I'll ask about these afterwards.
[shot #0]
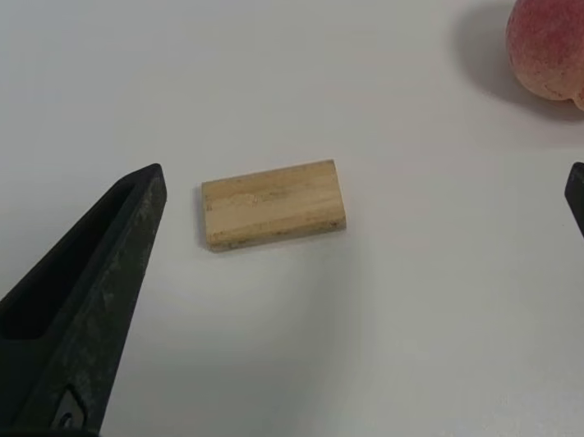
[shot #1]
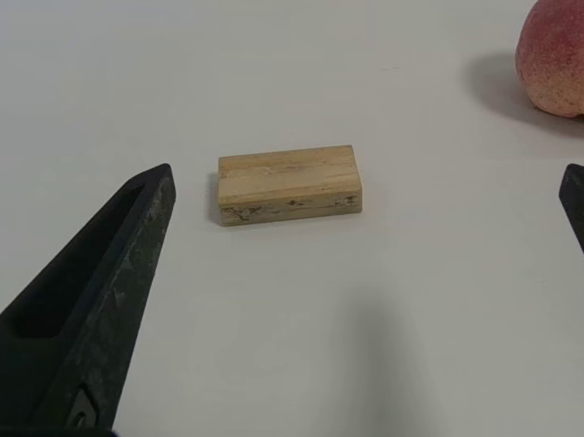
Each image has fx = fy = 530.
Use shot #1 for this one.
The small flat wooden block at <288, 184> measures 0.03 m across.
